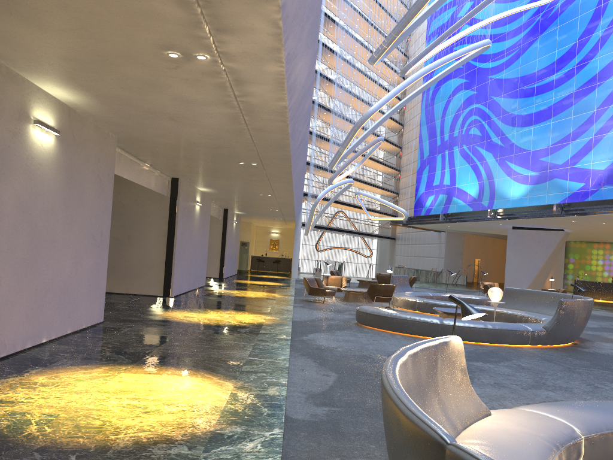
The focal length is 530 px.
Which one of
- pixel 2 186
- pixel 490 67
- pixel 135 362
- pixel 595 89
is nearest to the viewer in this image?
pixel 2 186

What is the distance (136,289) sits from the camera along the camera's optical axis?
15.2 m

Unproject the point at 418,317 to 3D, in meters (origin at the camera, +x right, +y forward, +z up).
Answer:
(2.26, 10.76, -1.41)

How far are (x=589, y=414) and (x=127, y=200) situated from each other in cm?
1352

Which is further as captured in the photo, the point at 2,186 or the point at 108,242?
the point at 108,242

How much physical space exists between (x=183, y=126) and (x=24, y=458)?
6011 mm

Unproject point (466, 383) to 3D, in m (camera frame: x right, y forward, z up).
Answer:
(1.22, 4.03, -1.03)

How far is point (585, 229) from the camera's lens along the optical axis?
30.7 m

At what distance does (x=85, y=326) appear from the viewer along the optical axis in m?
8.98

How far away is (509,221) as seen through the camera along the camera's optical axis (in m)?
31.2

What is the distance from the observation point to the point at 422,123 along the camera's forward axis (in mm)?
40960

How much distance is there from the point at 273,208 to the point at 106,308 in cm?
1276

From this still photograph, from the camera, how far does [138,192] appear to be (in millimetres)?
15238

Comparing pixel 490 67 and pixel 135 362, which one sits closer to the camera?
pixel 135 362

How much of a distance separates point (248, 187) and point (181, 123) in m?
8.07

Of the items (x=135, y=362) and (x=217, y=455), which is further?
(x=135, y=362)

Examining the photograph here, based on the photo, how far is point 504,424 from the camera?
376 cm

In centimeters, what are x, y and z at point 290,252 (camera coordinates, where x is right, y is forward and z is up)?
(-133, 4295, -35)

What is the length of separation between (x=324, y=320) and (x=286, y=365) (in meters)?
5.27

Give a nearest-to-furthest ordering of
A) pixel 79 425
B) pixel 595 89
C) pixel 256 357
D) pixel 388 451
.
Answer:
pixel 388 451 < pixel 79 425 < pixel 256 357 < pixel 595 89

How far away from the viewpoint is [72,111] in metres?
7.89

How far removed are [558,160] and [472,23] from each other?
13554 mm

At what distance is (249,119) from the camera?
7.85m
